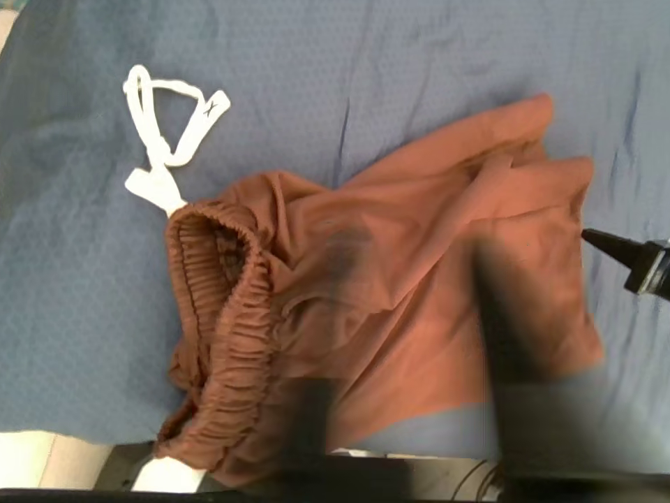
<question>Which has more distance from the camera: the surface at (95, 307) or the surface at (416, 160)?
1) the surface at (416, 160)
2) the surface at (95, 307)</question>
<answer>1) the surface at (416, 160)</answer>
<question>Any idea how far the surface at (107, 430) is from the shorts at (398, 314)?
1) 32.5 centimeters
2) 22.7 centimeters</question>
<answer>2) 22.7 centimeters</answer>
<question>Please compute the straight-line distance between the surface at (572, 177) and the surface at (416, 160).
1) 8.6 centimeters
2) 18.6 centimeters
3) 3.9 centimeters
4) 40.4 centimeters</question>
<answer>2) 18.6 centimeters</answer>
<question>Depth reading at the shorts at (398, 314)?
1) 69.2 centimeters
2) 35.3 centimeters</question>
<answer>2) 35.3 centimeters</answer>
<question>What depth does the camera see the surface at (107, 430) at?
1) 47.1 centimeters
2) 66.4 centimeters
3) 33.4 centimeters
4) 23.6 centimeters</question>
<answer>3) 33.4 centimeters</answer>
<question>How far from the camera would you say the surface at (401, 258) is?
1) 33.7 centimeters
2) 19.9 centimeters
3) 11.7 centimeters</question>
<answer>1) 33.7 centimeters</answer>
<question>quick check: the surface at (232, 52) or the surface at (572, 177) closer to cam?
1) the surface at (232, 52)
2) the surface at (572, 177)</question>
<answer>1) the surface at (232, 52)</answer>
